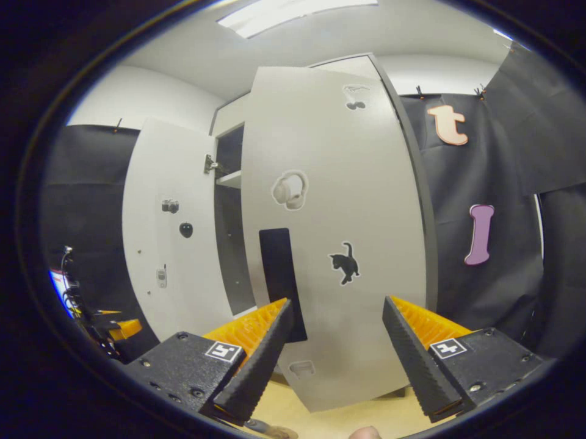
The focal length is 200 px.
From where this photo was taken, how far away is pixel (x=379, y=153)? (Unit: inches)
about 10.8 inches
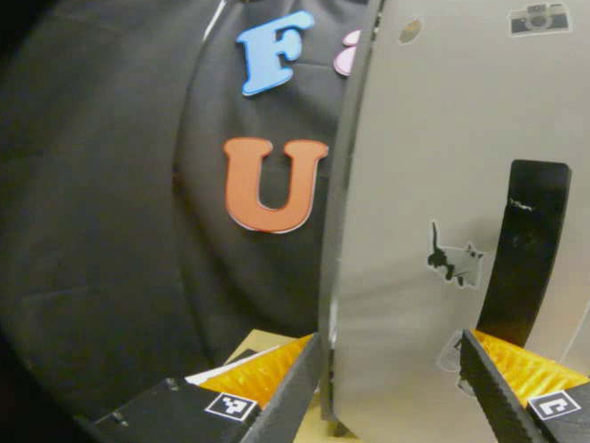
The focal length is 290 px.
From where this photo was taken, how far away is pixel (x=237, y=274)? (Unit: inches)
about 34.6 inches
